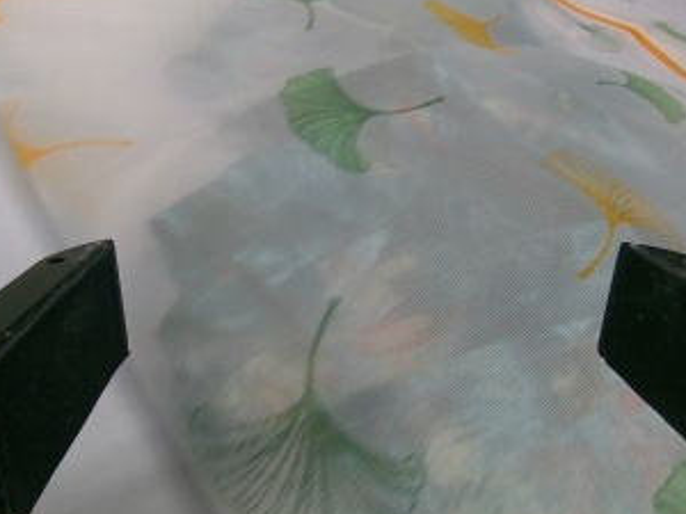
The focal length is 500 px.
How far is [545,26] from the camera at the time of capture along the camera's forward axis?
0.35m

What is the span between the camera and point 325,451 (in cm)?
13.4

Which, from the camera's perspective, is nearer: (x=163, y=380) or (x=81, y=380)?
(x=81, y=380)

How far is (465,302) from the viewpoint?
0.554ft

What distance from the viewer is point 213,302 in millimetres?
151

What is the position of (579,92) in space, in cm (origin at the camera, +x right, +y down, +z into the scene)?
(12.6, -8.8, 27.2)

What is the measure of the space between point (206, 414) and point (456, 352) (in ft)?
0.26

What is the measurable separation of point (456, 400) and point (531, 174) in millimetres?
107

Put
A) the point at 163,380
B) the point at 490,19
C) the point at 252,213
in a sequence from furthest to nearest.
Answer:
the point at 490,19
the point at 252,213
the point at 163,380

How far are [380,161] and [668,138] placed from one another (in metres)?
0.19

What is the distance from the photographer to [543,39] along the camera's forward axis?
1.107 ft

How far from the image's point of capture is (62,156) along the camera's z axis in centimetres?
17.4

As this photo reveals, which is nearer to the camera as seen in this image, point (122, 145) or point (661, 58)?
point (122, 145)

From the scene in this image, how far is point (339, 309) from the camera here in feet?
0.52

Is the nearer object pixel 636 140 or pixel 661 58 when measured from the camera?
pixel 636 140

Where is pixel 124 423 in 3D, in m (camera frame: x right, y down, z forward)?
(-0.057, 0.043, 0.126)

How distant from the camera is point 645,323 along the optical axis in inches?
3.31

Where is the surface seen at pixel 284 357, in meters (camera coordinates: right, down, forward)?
(-0.018, 0.030, 0.147)

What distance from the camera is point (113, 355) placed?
9.3 centimetres

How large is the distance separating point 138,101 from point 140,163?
38 millimetres

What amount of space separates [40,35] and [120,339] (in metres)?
0.19

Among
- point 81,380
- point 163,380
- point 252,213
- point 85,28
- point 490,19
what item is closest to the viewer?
point 81,380
